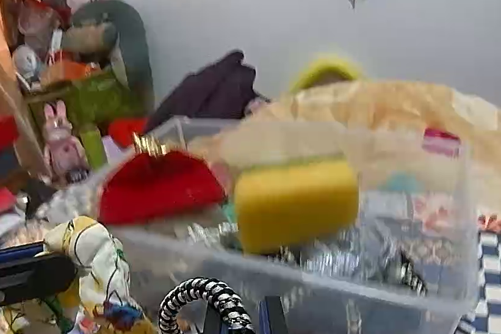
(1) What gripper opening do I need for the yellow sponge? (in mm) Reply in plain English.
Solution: Somewhere near 43 mm.
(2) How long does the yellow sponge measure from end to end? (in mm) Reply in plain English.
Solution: About 63 mm.
